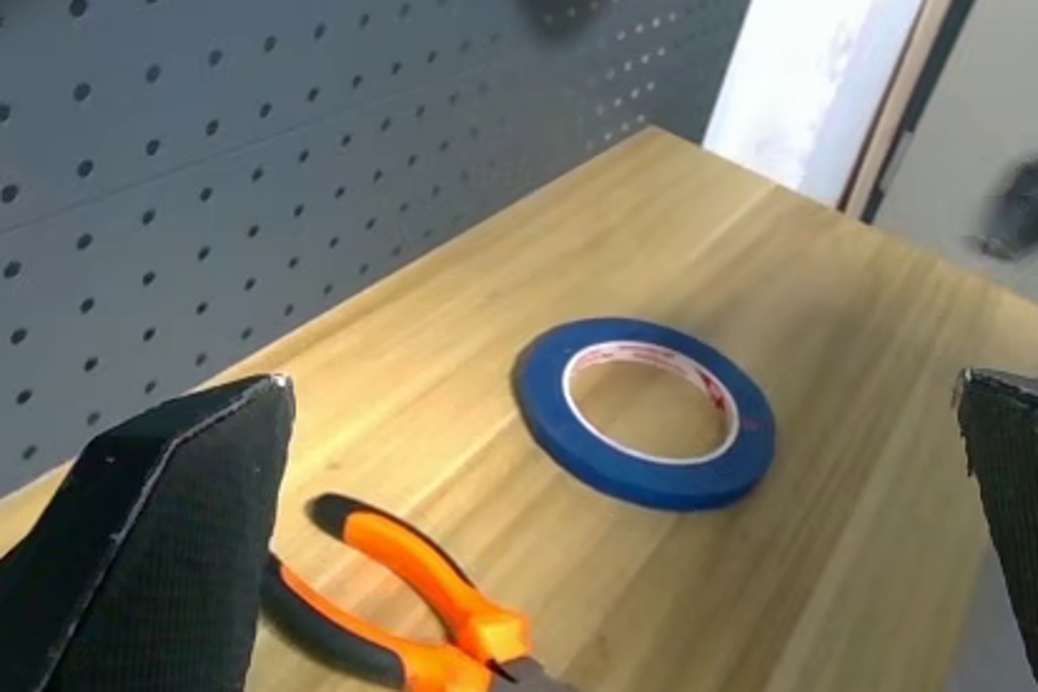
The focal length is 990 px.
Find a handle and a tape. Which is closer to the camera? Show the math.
Handle: pixel (490, 630), depth ≈ 31.0 cm
Tape: pixel (683, 485), depth ≈ 39.7 cm
Comparison: 31.0 < 39.7
Closer to the camera: handle
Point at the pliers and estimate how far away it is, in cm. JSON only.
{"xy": [477, 678], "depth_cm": 29.8}
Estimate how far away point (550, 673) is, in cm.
32.5
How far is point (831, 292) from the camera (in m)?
0.575
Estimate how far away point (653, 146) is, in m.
0.676
